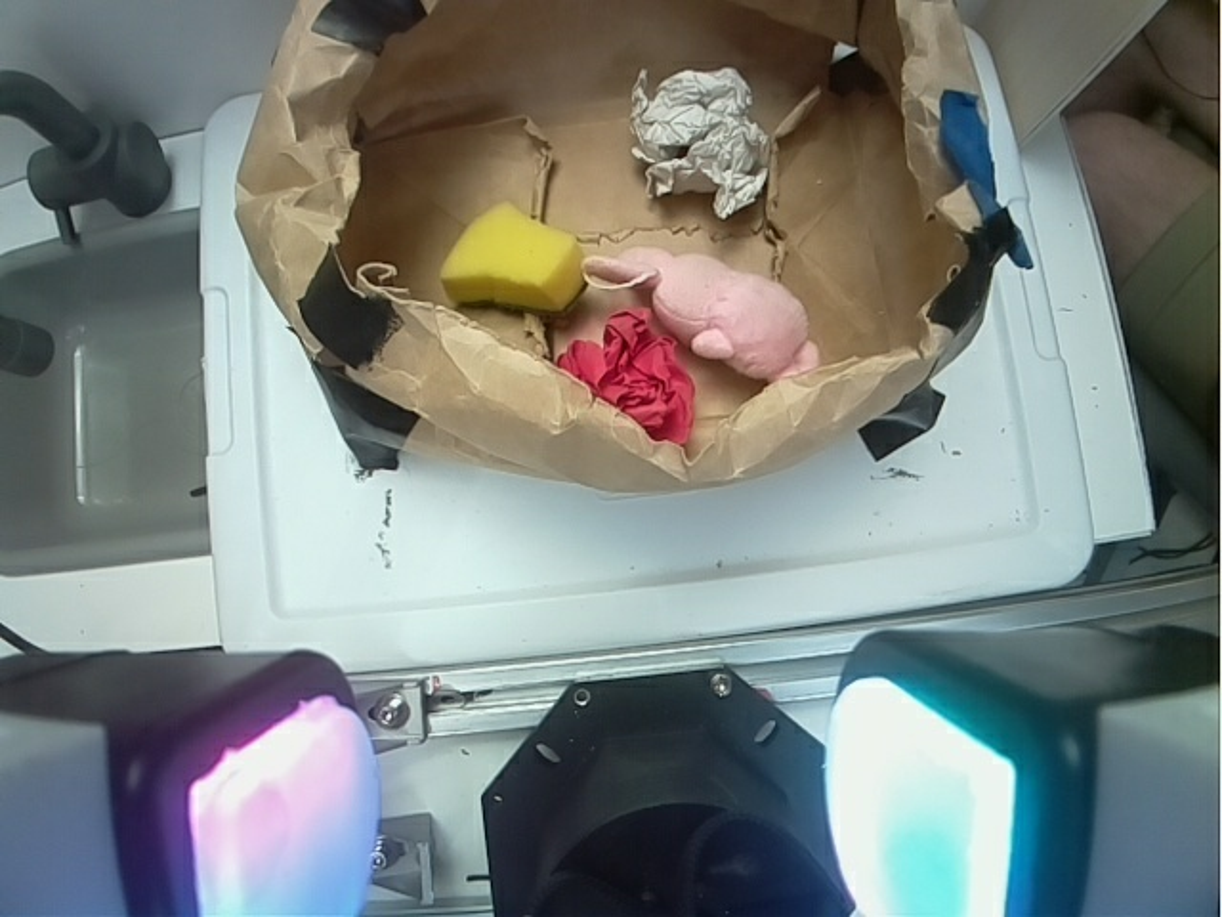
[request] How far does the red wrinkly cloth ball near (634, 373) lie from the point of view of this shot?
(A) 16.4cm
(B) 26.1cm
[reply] (B)
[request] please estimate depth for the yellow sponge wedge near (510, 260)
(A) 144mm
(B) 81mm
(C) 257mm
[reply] (C)
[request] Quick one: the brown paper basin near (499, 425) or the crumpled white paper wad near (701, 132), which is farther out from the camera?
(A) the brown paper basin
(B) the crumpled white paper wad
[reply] (B)
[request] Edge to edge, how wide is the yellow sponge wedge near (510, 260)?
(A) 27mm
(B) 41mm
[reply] (B)
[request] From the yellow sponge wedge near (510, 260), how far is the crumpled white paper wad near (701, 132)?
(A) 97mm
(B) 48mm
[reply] (A)
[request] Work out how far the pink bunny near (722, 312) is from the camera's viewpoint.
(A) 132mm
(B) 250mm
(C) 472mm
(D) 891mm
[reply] (B)
